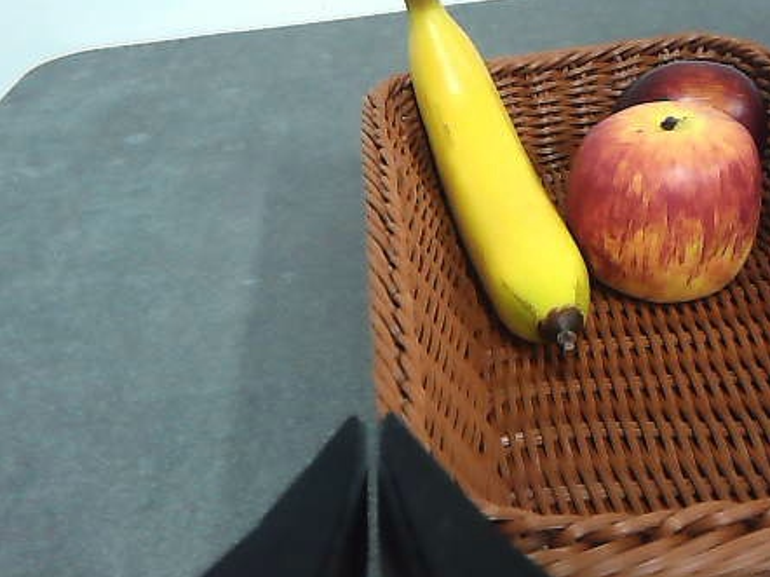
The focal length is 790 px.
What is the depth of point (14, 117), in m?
0.60
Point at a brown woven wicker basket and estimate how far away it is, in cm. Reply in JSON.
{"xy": [722, 440], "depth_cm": 25.3}
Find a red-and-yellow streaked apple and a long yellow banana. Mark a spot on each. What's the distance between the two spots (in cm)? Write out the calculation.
Red-and-yellow streaked apple: at (664, 190), depth: about 27.7 cm
Long yellow banana: at (525, 255), depth: about 27.6 cm
Difference in the image plane: about 5.4 cm
Depth difference = 27.7 - 27.6 = 0.1 cm
Distance = sqrt(difference in the image plane^2 + depth difference^2) = sqrt(5.4^2 + 0.1^2) = 5.4 cm
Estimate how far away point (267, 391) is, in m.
0.31
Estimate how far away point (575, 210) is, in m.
0.31
